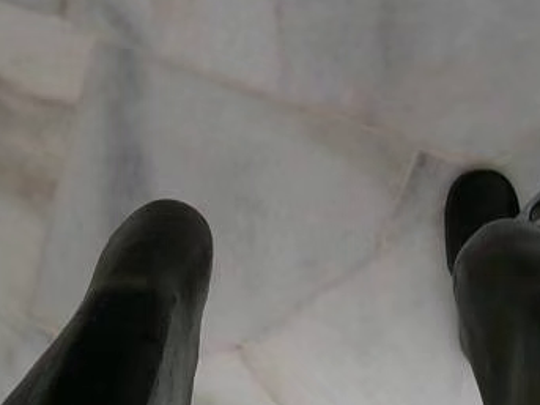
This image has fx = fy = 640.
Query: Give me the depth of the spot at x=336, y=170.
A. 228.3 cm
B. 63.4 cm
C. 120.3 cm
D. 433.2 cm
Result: B
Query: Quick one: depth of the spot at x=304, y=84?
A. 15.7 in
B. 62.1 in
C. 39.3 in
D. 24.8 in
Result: D
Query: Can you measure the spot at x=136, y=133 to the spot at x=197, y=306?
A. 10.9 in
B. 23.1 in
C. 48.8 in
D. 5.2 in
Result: B
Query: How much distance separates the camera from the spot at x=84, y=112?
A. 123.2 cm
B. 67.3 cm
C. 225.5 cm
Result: B
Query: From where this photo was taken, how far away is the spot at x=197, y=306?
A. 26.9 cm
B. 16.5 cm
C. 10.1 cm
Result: C
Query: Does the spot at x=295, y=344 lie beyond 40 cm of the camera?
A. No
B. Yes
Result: B
